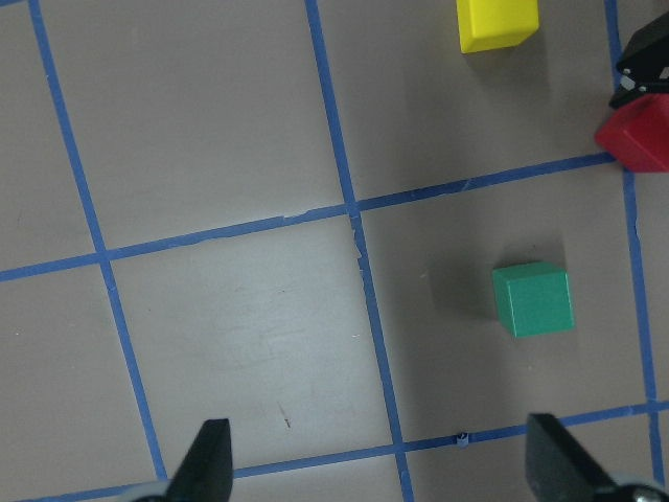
What's the z-distance of the green block at <533, 297> from the camera? [centimeters]
About 39.2 centimetres.

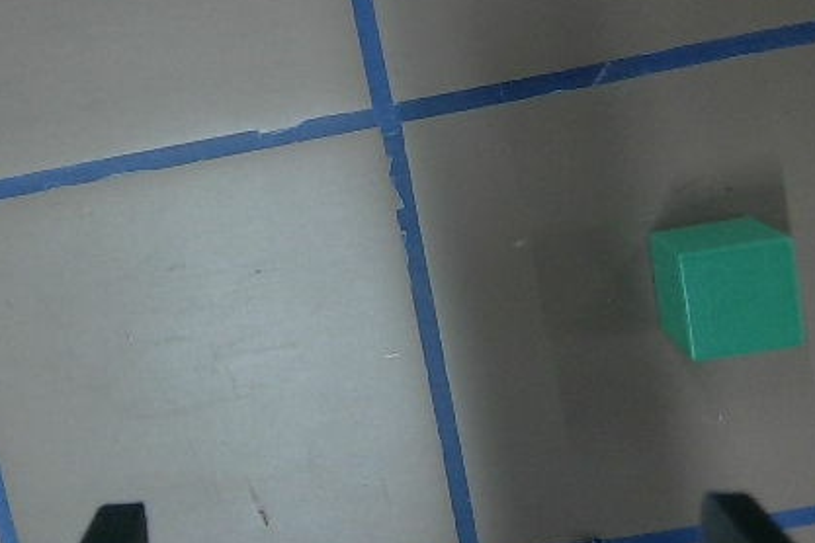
What's the z-distance of the green block at <726, 276> from the camera? [centimeters]
About 38.9 centimetres.

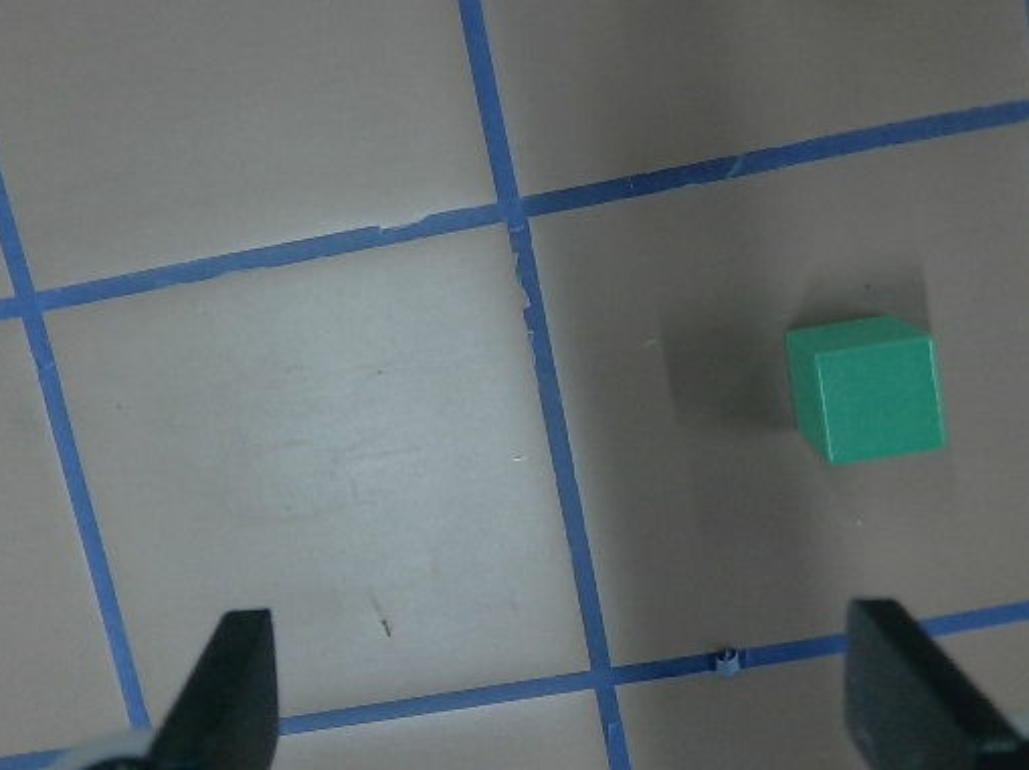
What's the z-distance of the green block at <864, 374> from the camera? [centimeters]
About 38.8 centimetres.

